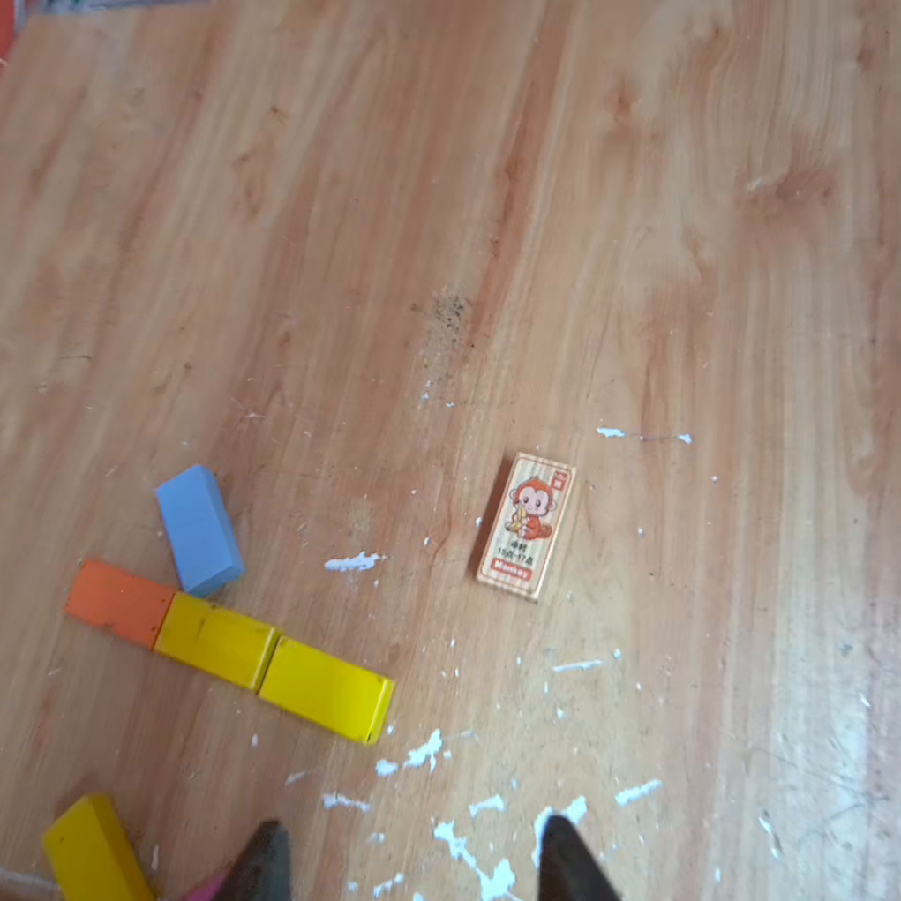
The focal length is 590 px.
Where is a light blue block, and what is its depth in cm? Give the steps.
Location: (193, 509)
Endpoints: (182, 473), (216, 589)
Size in the image = sqrt((216 - 182)**2 + (589 - 473)**2) = 121 px
True size ~ 6.5 cm
Depth = focal length * true size / size in the image = 590 * 6.5 / 121 = 31.7 cm
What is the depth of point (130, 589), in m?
0.32
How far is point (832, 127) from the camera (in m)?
0.31
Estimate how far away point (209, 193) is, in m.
0.41
